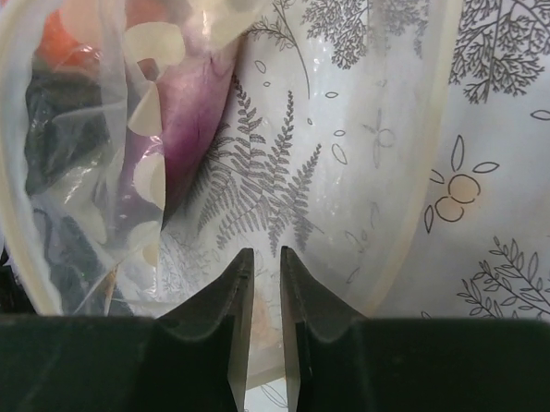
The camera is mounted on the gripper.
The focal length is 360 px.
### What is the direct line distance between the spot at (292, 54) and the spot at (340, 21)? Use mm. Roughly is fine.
26

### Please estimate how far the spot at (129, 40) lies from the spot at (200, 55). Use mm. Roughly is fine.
35

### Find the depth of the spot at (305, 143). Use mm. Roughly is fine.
157

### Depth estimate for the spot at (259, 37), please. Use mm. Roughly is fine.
167

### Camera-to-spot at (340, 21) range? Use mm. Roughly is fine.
137

